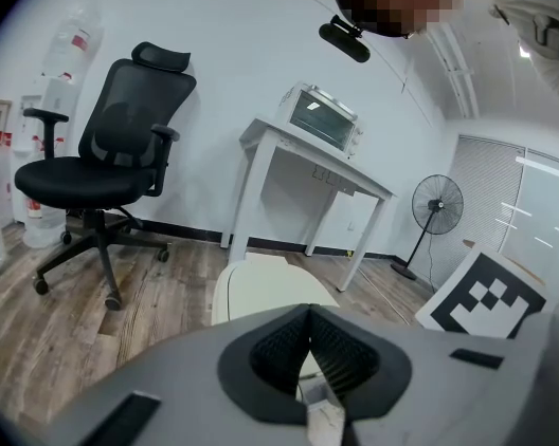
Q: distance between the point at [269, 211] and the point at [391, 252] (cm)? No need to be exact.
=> 211 centimeters.
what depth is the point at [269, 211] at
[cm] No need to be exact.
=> 122 centimeters.
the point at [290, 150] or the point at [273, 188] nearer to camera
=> The point at [290, 150].
